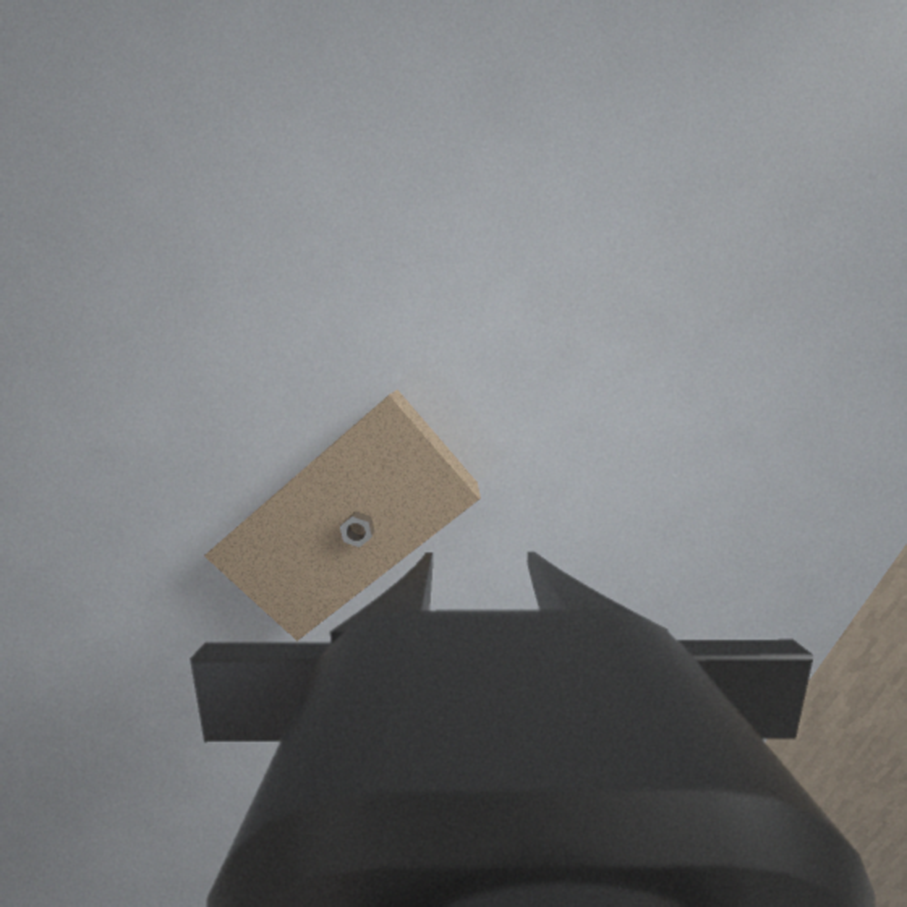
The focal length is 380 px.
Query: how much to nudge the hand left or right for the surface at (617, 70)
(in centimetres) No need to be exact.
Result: 7cm right
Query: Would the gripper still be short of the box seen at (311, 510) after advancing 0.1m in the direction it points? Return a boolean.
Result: false
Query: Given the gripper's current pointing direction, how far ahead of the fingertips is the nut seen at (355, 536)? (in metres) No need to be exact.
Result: approximately 0.06m
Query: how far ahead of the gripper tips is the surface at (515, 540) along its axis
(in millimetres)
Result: approximately 101mm
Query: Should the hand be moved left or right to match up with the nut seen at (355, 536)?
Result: left
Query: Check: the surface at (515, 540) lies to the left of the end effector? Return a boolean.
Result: false
